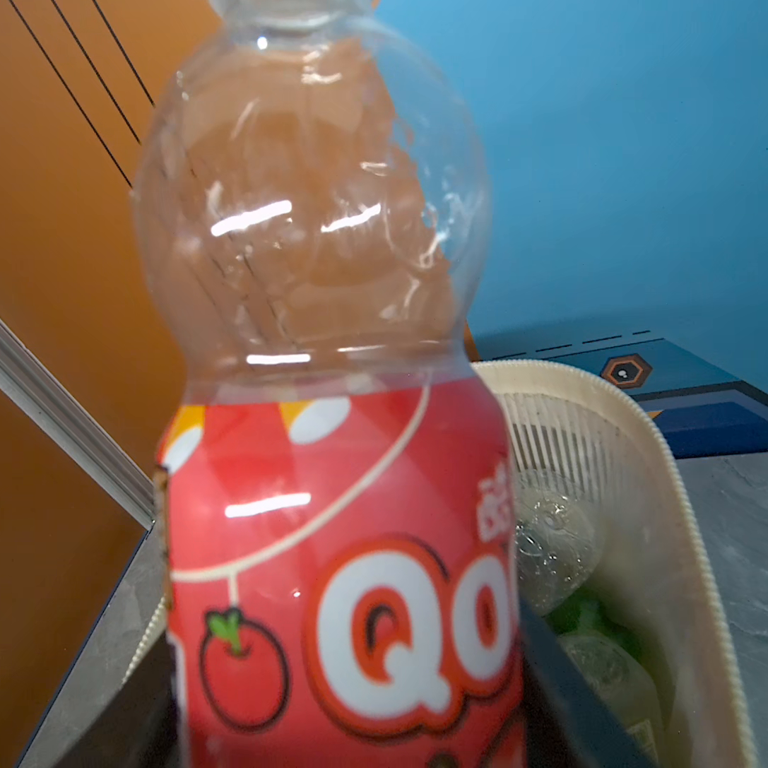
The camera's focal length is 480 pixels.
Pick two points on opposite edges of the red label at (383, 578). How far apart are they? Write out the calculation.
Physical span ≈ 4.5 cm
Edges: (173, 589), (514, 572)
Span in pixels = √((514 − 173)² + (589 − 572)²) = 341 px
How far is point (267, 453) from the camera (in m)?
0.059
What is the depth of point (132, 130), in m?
0.443
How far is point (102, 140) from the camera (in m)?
0.458
